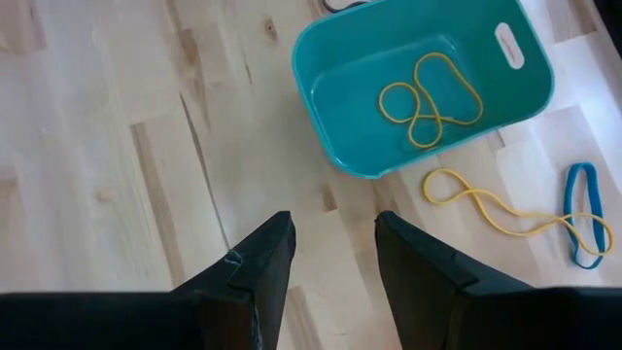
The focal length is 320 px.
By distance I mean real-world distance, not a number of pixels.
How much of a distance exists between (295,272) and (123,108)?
181mm

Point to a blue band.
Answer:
(581, 227)

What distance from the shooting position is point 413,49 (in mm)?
254

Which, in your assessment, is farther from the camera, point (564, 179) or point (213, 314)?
point (564, 179)

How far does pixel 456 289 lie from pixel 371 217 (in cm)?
18.0

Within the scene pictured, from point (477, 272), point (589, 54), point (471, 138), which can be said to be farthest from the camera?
point (589, 54)

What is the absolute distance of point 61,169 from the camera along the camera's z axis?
0.766 ft

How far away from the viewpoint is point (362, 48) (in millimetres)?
238

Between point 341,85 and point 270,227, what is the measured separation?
0.183 meters

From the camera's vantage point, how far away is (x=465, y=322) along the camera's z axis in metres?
0.058

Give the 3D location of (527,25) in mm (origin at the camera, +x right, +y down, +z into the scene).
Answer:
(141, -95, 201)

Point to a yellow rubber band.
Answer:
(431, 100)

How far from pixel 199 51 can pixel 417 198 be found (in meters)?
0.207

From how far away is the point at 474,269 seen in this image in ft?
0.219

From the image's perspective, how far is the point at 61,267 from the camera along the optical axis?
0.224 m

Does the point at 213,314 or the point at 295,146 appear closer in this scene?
the point at 213,314

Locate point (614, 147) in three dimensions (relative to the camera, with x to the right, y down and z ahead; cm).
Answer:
(24.9, -2.1, 25.5)

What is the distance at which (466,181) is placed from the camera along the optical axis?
0.246 meters

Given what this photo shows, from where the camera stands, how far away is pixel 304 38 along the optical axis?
0.193 m
